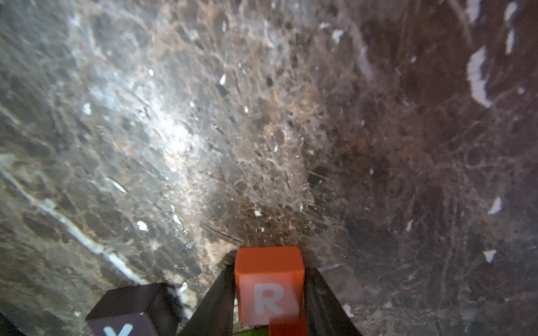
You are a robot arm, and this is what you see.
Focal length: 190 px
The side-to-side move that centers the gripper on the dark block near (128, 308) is 6 centimeters left.
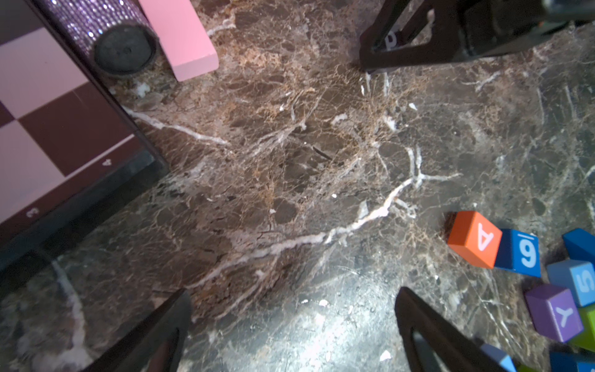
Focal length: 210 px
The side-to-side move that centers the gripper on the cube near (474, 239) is 14 centimeters right.
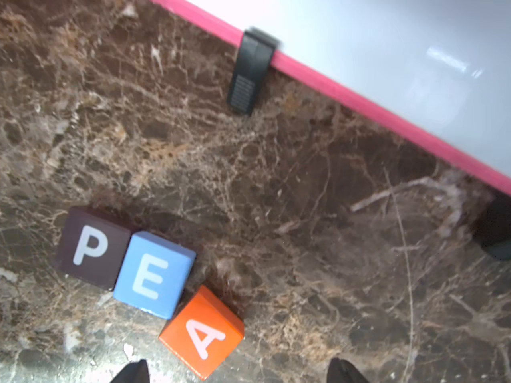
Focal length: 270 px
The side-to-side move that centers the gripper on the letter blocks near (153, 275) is 4 centimeters left.
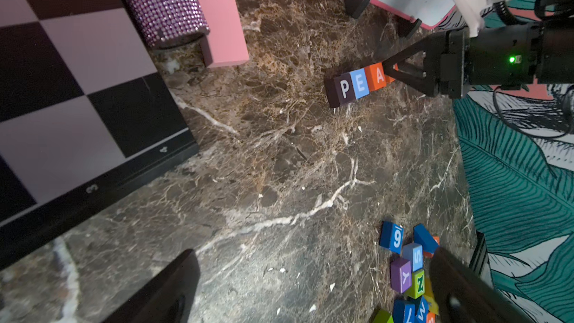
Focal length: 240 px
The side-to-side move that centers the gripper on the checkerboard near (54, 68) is 11 centimeters left.
